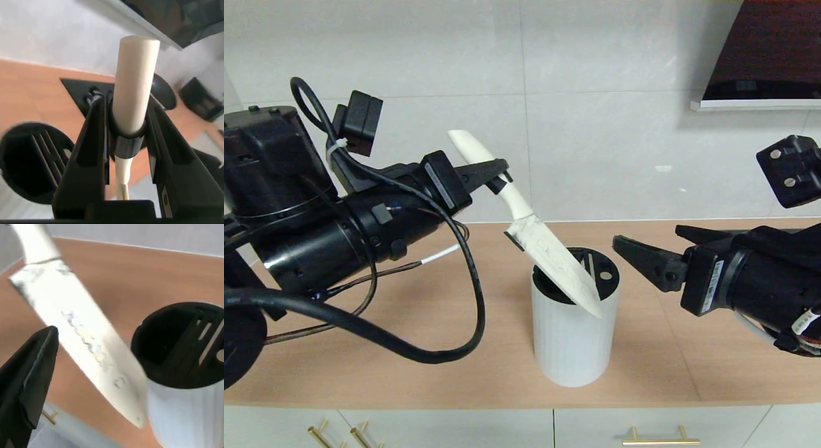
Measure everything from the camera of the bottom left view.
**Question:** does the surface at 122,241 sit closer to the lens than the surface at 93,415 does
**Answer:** no

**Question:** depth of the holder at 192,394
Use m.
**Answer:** 0.279 m

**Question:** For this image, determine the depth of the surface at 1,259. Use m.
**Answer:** 1.029 m

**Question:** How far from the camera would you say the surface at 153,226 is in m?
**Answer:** 0.834 m

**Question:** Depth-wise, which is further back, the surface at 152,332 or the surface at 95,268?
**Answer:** the surface at 95,268

